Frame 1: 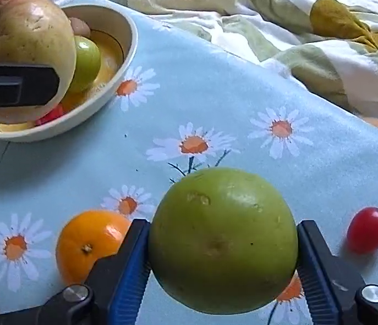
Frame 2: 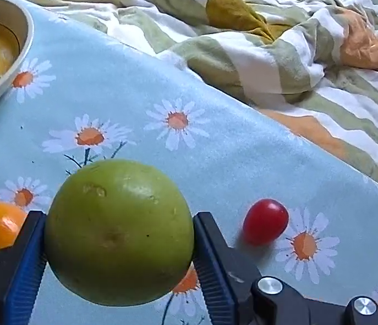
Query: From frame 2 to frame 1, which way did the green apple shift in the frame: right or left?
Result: Right.
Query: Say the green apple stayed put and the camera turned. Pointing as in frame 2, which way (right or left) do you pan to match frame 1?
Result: Left.
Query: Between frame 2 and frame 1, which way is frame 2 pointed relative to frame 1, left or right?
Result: Right.
